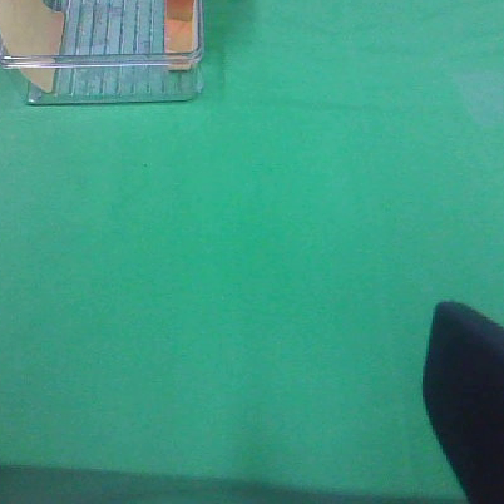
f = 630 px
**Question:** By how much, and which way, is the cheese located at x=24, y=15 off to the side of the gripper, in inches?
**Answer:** It's 4.4 in to the left.

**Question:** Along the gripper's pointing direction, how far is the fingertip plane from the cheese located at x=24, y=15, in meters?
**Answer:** That'd be 0.335 m.

